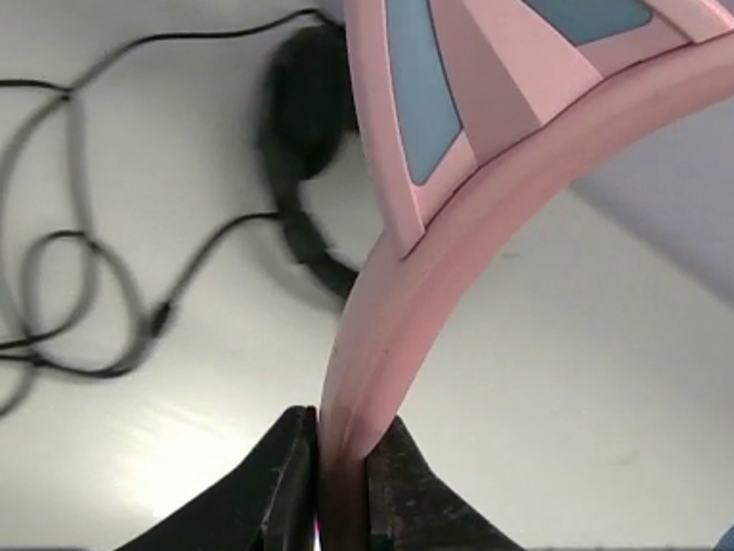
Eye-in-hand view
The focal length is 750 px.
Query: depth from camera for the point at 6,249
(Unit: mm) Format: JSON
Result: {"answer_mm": 376}
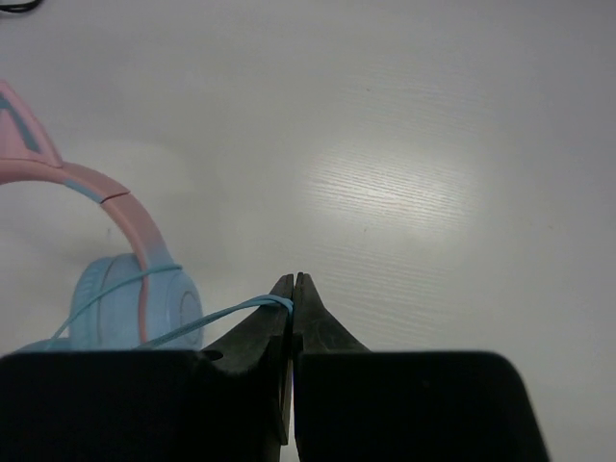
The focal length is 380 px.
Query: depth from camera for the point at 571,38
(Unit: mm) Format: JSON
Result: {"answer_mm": 395}
